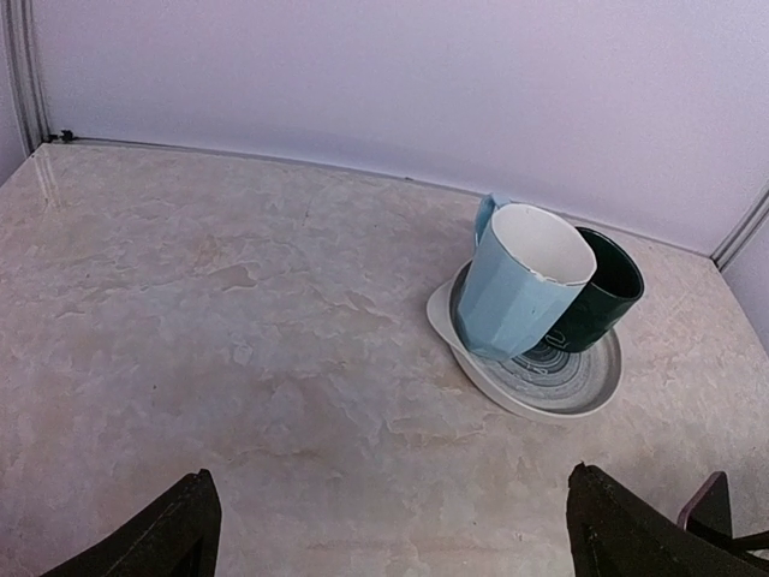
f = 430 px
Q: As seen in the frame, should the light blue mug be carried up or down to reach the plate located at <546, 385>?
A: down
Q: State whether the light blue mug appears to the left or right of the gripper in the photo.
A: right
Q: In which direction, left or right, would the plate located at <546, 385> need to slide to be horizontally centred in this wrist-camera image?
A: left
